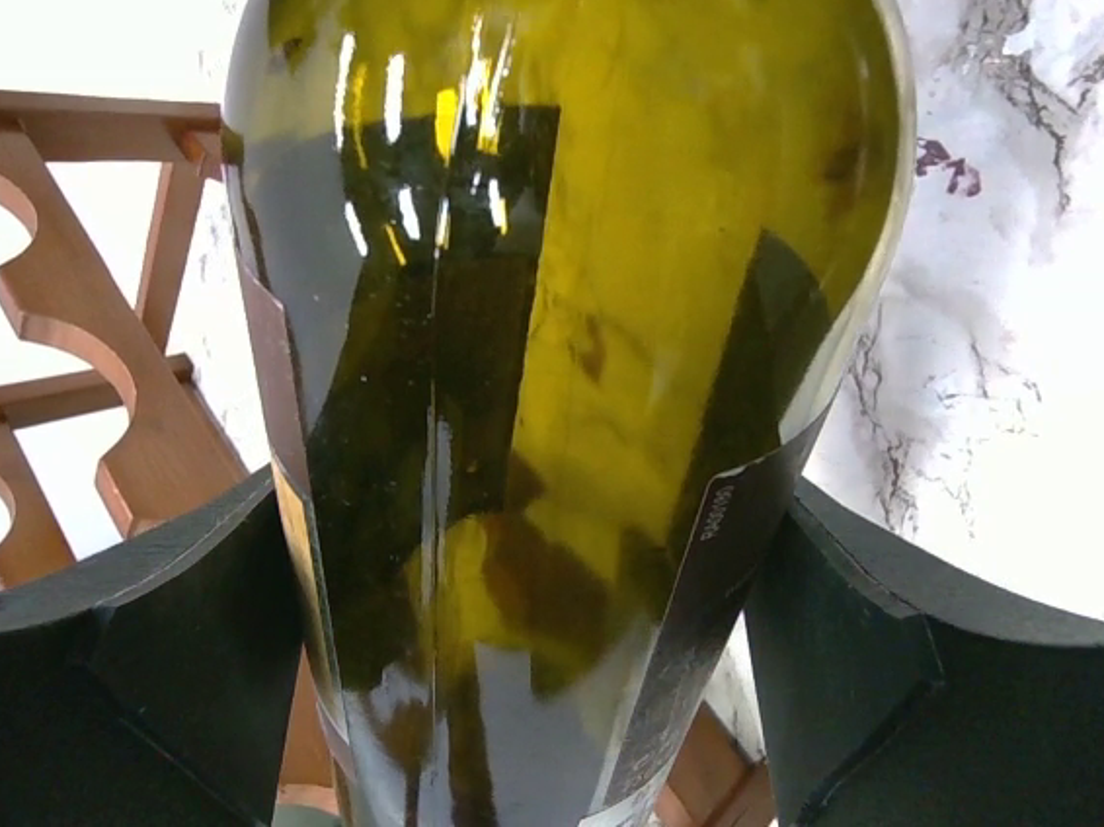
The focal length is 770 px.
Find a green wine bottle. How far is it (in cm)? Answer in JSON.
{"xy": [560, 262], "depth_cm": 6.2}
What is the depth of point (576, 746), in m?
0.097
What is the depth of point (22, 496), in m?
0.436
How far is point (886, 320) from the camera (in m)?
0.229
